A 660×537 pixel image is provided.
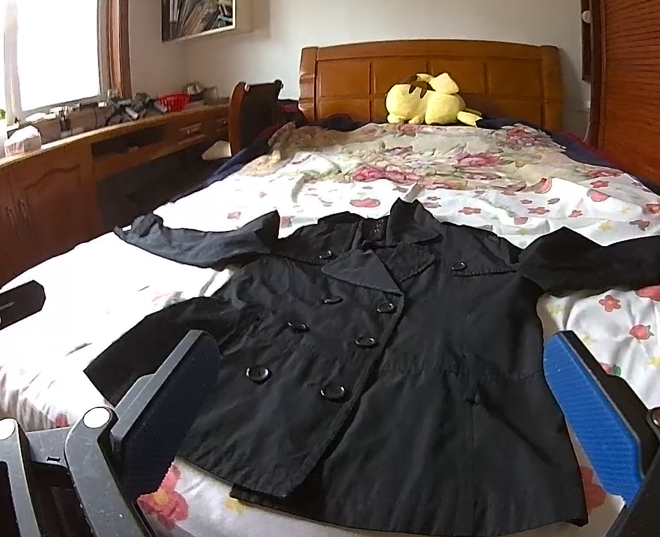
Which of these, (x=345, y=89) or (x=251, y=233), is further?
(x=345, y=89)

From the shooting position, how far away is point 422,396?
337 mm

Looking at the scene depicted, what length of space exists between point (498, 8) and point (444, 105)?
72.5 cm

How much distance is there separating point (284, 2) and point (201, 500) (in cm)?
234.1

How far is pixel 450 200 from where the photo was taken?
901 mm

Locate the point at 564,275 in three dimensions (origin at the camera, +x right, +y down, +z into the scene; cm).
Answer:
(32.7, 1.7, 47.4)

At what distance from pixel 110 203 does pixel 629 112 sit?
2023 mm

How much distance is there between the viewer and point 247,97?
1.42 m

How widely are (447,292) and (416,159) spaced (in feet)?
3.03

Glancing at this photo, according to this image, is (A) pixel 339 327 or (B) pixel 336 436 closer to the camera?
(B) pixel 336 436

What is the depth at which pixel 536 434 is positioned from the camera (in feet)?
0.90

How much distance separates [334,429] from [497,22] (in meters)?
2.12

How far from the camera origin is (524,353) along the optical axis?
1.228 feet

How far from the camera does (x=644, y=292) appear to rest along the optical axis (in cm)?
41.8

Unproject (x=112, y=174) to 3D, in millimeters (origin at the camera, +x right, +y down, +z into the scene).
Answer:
(-853, -333, 1302)

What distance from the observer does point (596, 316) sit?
0.42 metres

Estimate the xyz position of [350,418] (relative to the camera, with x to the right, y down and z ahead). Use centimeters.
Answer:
(1.5, 13.4, 32.9)

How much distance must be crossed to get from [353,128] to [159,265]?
131.1cm

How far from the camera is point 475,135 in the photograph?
146.2cm

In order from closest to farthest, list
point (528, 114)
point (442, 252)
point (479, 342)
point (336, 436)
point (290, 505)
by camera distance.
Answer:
point (290, 505) → point (336, 436) → point (479, 342) → point (442, 252) → point (528, 114)

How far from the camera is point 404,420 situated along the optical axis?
1.040 feet

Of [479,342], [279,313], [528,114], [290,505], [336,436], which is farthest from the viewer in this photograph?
[528,114]

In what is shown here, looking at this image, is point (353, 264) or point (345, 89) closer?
point (353, 264)
